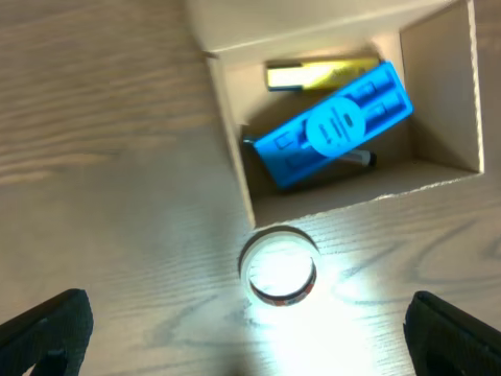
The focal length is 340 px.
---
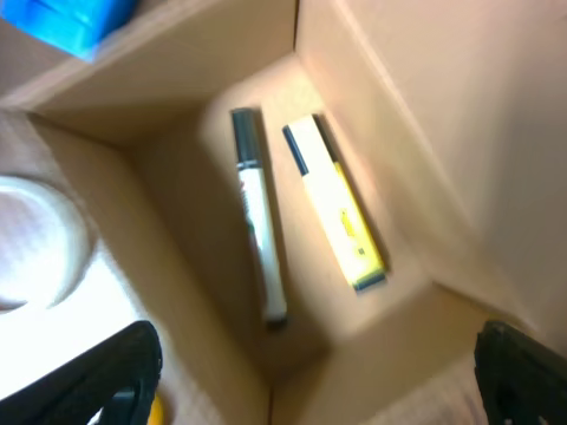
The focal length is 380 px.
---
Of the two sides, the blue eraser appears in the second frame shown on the left.
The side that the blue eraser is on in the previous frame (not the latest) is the right.
